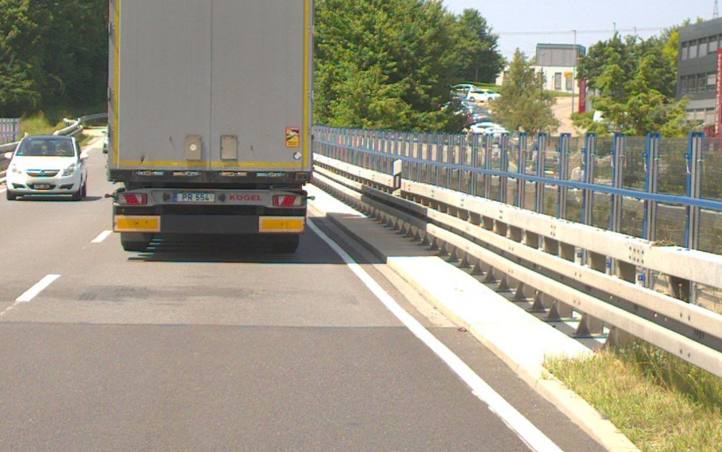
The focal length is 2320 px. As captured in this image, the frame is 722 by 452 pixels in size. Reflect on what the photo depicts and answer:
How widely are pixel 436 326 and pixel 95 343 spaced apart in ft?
11.1

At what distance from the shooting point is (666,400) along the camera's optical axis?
13.3 metres

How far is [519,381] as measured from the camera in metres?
15.4

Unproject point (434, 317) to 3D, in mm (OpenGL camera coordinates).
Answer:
(647, -802, -20502)

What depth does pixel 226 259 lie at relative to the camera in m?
29.4

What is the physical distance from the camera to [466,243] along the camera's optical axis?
29752 mm

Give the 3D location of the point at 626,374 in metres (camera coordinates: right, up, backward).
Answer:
(1.68, -0.93, -14.72)

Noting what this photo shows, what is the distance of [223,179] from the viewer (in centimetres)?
2817

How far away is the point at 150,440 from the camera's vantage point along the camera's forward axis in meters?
12.0

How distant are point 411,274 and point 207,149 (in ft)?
9.80

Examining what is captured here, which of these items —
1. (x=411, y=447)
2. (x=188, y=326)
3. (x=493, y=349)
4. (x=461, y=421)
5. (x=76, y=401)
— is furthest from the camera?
(x=188, y=326)

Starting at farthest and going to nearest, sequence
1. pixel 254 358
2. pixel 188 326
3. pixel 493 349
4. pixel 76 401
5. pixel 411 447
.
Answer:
pixel 188 326, pixel 493 349, pixel 254 358, pixel 76 401, pixel 411 447

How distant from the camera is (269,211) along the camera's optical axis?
29.6 meters

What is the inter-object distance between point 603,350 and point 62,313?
5734 mm

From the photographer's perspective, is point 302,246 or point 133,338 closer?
point 133,338

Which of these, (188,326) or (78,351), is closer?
(78,351)

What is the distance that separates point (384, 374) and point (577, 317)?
4065 millimetres

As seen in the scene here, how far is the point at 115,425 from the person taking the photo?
12795 millimetres

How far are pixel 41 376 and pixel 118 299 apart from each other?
23.7 ft

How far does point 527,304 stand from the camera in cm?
2150

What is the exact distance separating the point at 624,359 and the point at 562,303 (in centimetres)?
526

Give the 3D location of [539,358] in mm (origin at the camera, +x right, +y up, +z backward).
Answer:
(1247, -919, -16253)

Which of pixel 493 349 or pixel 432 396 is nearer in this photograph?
pixel 432 396
